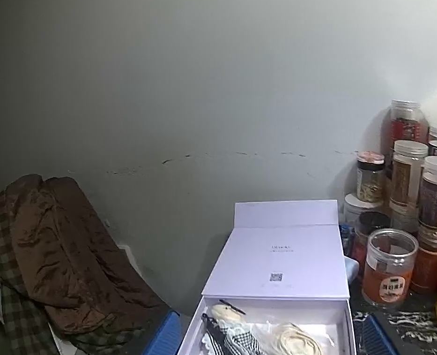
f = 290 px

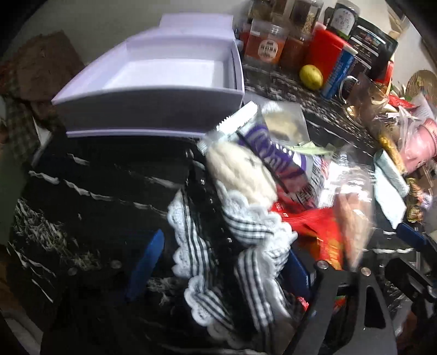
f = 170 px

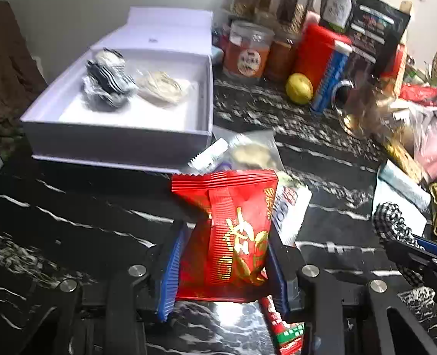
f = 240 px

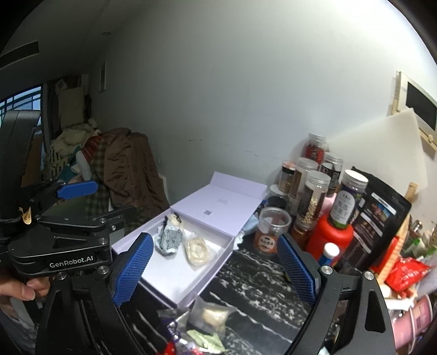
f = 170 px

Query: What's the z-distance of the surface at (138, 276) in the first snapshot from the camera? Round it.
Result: 87 centimetres.
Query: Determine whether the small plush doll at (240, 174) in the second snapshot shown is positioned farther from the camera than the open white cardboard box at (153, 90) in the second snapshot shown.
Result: No
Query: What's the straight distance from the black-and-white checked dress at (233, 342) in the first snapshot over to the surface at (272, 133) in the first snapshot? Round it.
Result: 43 centimetres
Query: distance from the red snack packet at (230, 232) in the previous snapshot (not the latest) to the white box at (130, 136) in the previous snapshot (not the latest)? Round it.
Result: Best guess: 17 centimetres.
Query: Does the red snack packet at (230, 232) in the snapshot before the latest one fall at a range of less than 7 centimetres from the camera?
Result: No
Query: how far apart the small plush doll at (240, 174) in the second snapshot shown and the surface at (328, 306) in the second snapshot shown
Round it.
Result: Around 8 centimetres, point to point.
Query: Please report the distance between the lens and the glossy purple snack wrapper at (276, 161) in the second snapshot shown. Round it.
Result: Depth: 11 centimetres.
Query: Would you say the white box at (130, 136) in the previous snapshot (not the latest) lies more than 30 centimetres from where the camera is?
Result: No
